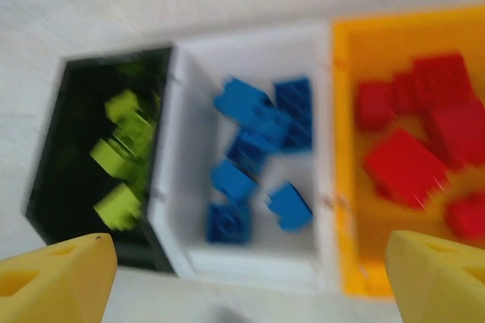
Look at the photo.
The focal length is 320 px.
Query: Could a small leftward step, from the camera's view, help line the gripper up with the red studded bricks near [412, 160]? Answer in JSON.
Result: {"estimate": "no"}
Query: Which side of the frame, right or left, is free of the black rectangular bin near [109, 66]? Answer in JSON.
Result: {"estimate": "right"}
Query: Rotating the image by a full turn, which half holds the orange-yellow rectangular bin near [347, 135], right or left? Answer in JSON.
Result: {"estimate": "right"}
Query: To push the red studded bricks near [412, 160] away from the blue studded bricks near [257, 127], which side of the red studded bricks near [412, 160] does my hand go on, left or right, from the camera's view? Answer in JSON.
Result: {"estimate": "left"}
